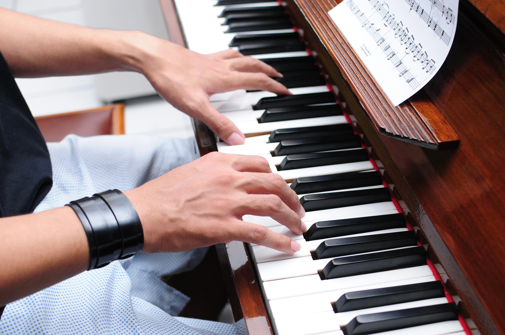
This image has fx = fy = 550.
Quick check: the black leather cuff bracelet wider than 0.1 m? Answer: no
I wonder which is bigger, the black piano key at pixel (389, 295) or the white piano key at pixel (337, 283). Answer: the white piano key
